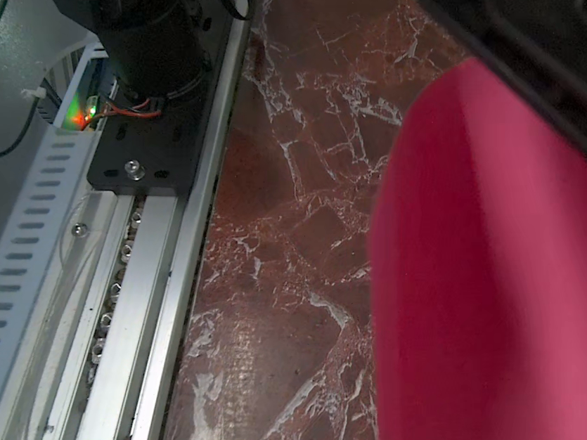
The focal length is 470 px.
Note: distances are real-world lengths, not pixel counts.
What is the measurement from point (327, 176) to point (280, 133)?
0.05 metres

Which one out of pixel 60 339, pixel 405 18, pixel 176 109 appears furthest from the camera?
pixel 405 18

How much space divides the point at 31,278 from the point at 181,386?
12.5 centimetres

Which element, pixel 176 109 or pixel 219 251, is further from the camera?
pixel 176 109

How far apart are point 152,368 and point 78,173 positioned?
0.15 metres

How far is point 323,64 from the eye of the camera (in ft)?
1.33

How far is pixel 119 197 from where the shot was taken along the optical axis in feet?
1.20

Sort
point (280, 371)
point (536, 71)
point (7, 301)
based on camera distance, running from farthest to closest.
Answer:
point (7, 301), point (280, 371), point (536, 71)

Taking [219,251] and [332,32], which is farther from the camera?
[332,32]

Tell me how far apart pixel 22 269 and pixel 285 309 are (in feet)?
0.57

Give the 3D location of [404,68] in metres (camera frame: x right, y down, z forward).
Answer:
(0.092, -0.112, 0.391)

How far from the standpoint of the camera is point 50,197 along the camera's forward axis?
1.214ft

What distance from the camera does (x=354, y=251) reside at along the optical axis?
309mm

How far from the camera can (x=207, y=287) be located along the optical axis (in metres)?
0.32

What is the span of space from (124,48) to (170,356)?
0.621 feet

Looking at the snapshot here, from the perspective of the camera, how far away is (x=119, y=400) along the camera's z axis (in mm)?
283

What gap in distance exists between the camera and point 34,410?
286 millimetres

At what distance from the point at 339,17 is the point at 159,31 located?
0.16 meters

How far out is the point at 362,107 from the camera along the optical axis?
0.38m

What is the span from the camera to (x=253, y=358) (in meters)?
0.28

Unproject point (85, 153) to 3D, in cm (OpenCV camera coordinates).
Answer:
(-14.5, -4.1, 38.7)

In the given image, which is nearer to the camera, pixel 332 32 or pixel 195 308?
pixel 195 308

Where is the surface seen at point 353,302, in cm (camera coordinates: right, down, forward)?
(3.9, 4.8, 28.9)
